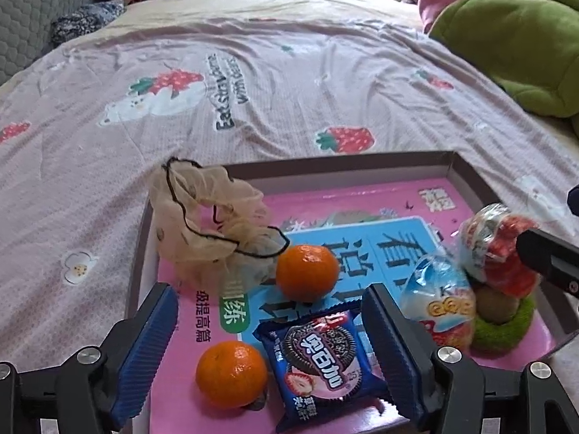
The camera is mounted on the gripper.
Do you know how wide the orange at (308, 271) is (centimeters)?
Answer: Close to 4.1 centimeters.
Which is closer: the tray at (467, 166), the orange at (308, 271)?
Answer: The orange is closest.
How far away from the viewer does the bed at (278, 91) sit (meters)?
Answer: It's roughly 0.457 meters from the lens.
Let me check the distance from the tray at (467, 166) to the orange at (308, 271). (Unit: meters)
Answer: About 0.214 meters, straight-line.
